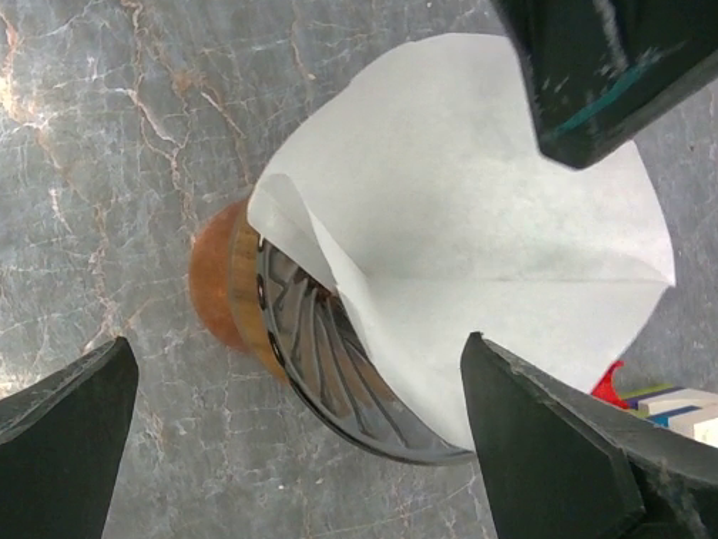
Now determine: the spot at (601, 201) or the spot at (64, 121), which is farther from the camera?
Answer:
The spot at (64, 121), by depth.
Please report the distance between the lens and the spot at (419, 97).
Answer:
I'd say 0.153 m.
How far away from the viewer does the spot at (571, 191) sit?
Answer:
The depth is 0.180 m.
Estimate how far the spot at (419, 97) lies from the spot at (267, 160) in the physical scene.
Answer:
That's roughly 0.216 m.
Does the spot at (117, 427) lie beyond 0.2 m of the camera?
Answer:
no
